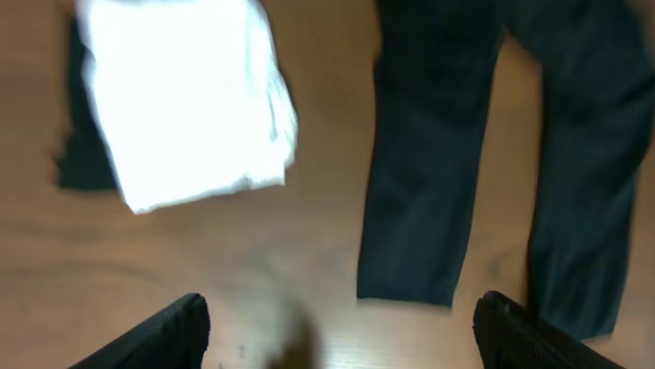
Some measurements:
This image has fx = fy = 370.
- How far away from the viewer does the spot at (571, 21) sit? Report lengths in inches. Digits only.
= 18.2
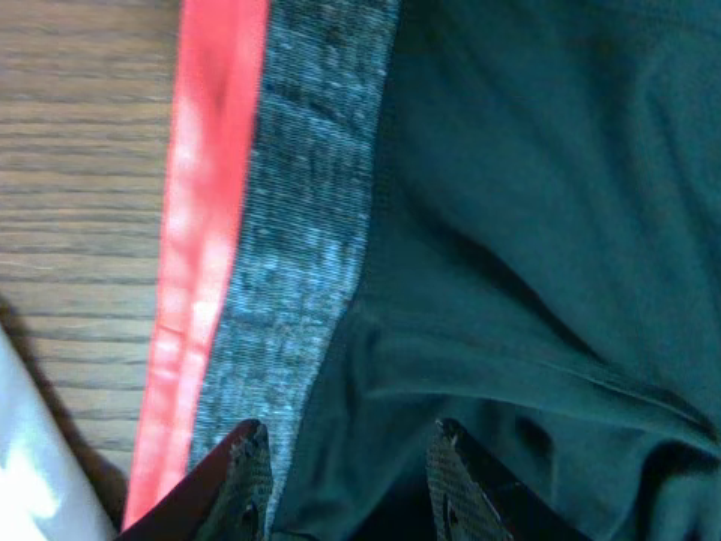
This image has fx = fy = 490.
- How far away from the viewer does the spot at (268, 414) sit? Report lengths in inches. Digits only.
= 6.9
